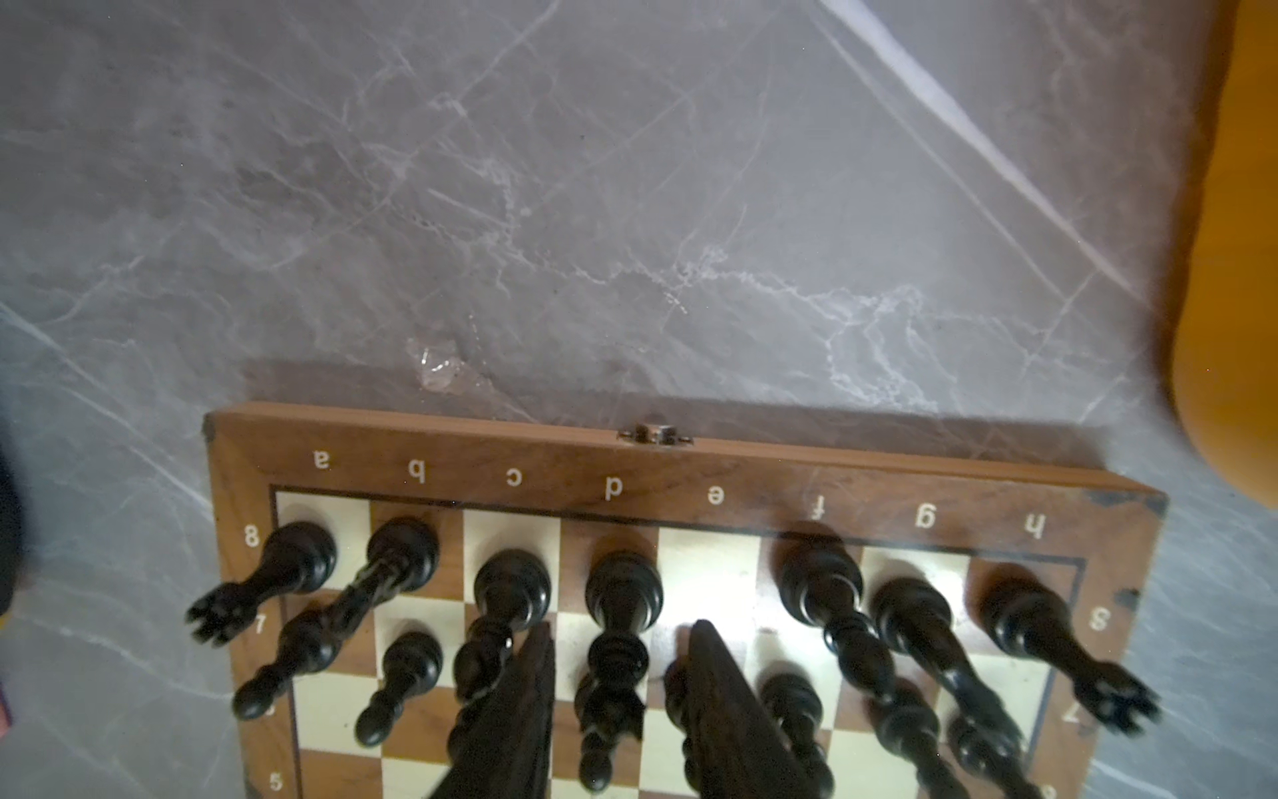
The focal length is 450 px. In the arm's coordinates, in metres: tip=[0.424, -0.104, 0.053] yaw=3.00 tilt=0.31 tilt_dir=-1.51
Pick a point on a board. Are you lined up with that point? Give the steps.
Board: pixel (570, 495)
Going straight down, the gripper lands at: (623, 615)
Error right in the picture ≈ -0.013 m
Error up in the picture ≈ 0.023 m
Picture right, in the arm's axes = (cos(yaw), sin(yaw)) = (cos(3.00), sin(3.00)) = (-0.990, 0.141)
Picture up, in the arm's axes = (-sin(yaw), cos(yaw)) = (-0.141, -0.990)
Move = error right * picture right + error up * picture up = -0.013 * (-0.990, 0.141) + 0.023 * (-0.141, -0.990) = (0.010, -0.025) m
Target = tip + move = (0.424, -0.104) + (0.010, -0.025) = (0.434, -0.129) m
Length of the move = sqrt(0.010^2 + (-0.025)^2) = 0.027 m
Lined up (within 0.02 m)? 0.027 >= 0.02, so no
